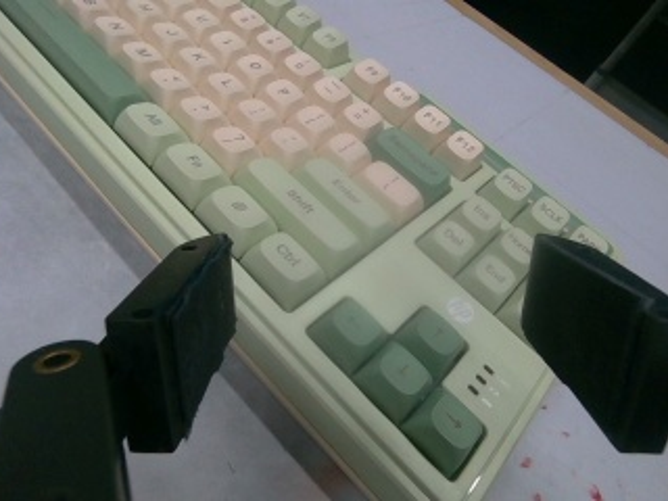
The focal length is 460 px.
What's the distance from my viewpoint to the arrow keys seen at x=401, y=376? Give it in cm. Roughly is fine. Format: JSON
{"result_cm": 13}
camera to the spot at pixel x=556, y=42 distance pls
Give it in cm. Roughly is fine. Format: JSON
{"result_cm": 148}
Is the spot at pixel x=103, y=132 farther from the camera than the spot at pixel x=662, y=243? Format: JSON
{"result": false}
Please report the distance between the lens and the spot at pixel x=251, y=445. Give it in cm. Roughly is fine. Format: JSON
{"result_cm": 13}
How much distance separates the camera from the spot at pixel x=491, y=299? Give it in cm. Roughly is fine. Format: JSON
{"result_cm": 16}
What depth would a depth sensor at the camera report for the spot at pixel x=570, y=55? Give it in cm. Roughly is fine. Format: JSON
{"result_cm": 147}
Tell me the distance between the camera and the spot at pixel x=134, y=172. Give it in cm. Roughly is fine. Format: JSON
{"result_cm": 15}
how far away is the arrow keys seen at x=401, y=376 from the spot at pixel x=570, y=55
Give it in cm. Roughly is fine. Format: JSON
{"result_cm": 168}
